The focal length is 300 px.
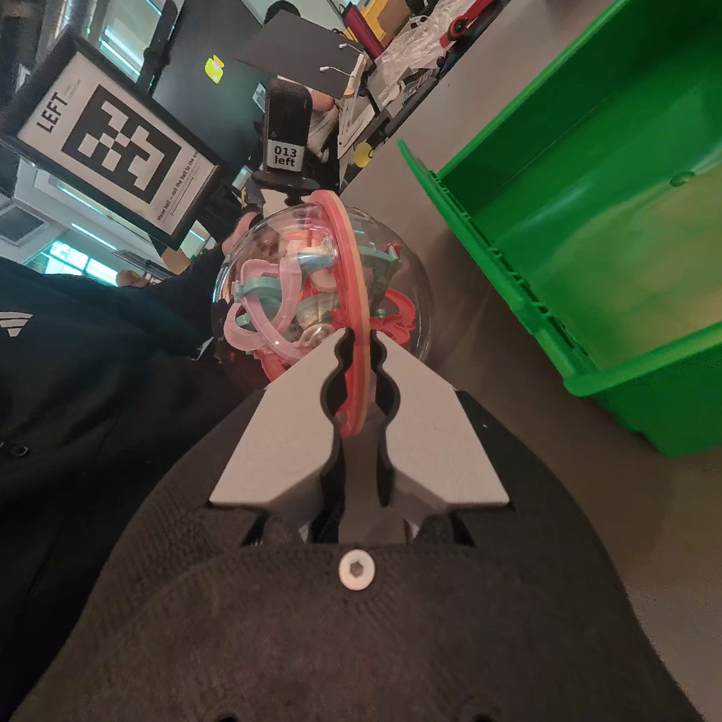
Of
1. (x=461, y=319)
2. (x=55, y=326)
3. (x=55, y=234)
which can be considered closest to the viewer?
(x=461, y=319)

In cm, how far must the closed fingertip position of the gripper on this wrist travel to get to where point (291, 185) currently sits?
25.9

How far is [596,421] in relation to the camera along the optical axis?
15.1 cm

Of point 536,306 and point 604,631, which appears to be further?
point 536,306

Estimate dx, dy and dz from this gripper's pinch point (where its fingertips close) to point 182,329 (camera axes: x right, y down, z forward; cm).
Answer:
(-25.3, -2.9, 27.6)

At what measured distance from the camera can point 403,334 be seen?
0.554 feet

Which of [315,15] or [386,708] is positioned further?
[315,15]

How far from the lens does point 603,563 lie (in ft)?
0.178

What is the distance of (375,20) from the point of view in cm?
137.7

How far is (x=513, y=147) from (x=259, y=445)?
1.071 feet

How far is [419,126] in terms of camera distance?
1.781 feet

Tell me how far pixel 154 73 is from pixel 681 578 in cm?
435.6

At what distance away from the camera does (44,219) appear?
4.191 meters

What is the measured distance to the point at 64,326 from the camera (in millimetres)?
285

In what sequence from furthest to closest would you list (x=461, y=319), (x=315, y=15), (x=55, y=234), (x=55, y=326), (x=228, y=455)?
(x=55, y=234), (x=315, y=15), (x=55, y=326), (x=461, y=319), (x=228, y=455)

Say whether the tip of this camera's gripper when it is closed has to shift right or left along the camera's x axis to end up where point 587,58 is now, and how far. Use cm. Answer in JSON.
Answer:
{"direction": "right", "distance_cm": 17.2}

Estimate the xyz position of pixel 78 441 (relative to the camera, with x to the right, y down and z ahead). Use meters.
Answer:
(-0.216, 0.061, 0.232)

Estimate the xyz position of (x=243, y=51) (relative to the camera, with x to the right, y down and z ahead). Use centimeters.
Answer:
(-30.9, -81.3, 79.5)

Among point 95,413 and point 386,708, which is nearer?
point 386,708

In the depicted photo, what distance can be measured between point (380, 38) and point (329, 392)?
2005mm

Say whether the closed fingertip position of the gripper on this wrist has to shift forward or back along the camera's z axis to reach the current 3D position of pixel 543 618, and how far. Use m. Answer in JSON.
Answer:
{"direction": "back", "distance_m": 0.108}

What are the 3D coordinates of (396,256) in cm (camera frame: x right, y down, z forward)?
(2.1, -6.1, 17.6)

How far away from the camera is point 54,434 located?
0.742ft

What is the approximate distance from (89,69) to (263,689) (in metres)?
0.941

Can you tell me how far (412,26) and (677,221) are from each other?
0.990m

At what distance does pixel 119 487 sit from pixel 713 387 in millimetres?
320

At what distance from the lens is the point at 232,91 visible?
9.640 feet
